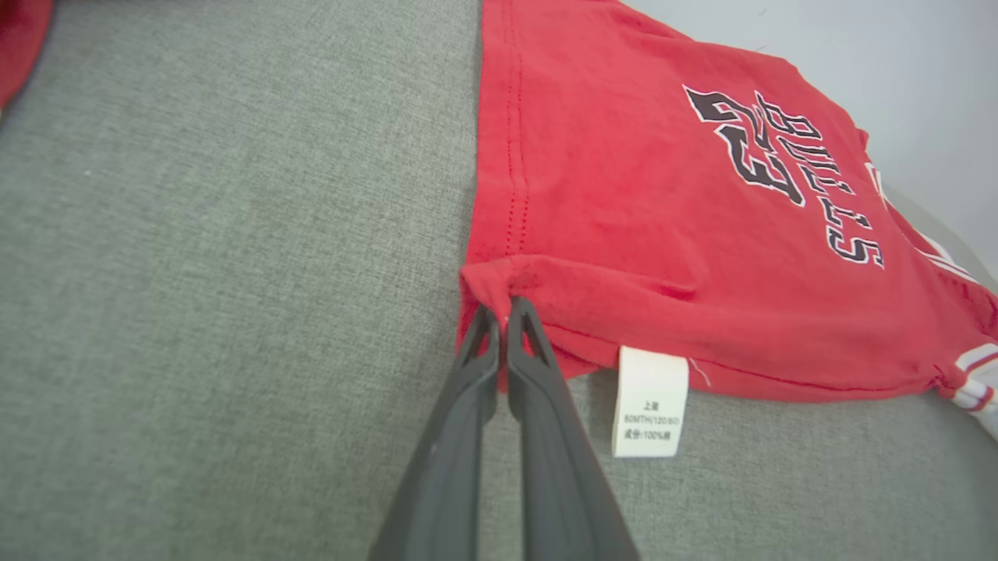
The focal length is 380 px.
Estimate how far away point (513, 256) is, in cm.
11.3
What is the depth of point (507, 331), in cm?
8.8
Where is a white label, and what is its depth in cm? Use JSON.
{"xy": [650, 401], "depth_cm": 11.5}
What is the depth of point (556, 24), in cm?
19.8
